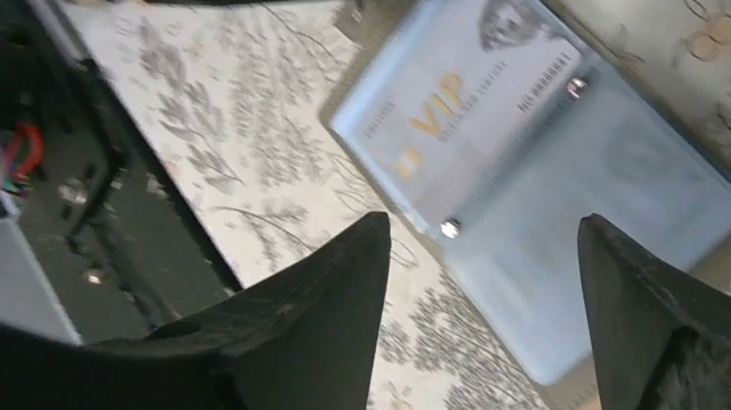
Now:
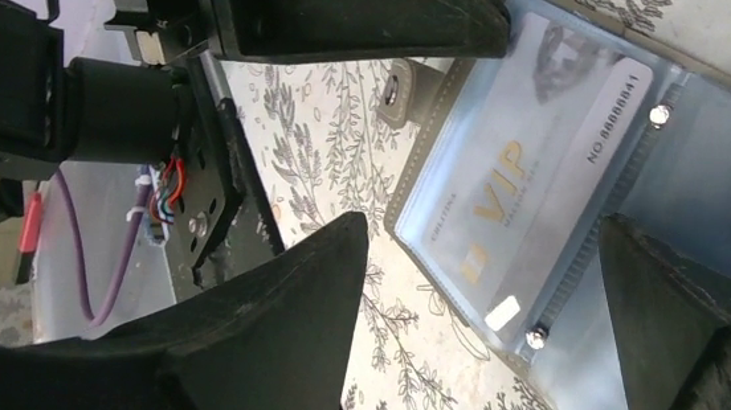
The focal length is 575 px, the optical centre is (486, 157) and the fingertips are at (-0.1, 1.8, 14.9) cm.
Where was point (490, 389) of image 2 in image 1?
[419, 287]
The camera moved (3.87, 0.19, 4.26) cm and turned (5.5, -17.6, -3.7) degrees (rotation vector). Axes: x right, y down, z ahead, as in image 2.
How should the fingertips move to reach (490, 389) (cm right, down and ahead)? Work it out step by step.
Same point in image 1: (419, 287)
Lens distortion: small
With the camera's turn undone = (419, 287) rotated by (-5.5, 17.6, 3.7) degrees = (587, 349)
Shift in x = 587 - 490 = 97 px
Pixels from centre = 587 - 486 = 101 px
Depth = (focal length · move right - pixels from centre · move ahead) / shift = (575 · 3.87 - 101 · 4.26) / 97 = (2225.25 - 430.26) / 97 = 1794.99 / 97 = 18.5 cm
Right of the camera = (x - centre x) · depth / focal length = (490 - 486) · 18.5 / 575 = 0.1 cm
Down from the camera = (y - centre y) · depth / focal length = (389 - 157) · 18.5 / 575 = 7.5 cm
Offset = (right, down, depth) - fingertips = (0.1, 7.5, 18.5) - (-0.1, 1.8, 14.9) = (0.2, 5.7, 3.6) cm
Between the fingers? no
